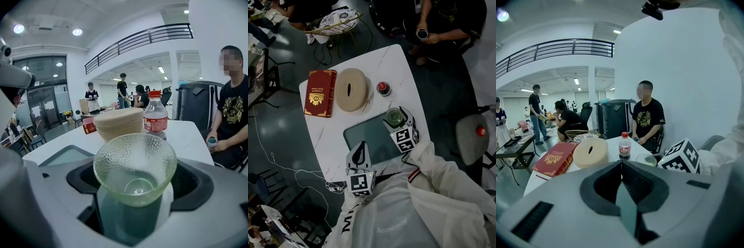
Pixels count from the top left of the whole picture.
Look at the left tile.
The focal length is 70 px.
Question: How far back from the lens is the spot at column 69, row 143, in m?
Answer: 0.307

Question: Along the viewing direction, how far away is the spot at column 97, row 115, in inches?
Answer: 11.4

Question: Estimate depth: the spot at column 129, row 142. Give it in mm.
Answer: 103

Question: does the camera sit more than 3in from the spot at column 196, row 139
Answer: yes

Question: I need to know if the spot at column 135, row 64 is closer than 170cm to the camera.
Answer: no

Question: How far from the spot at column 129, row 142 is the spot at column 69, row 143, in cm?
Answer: 34.4

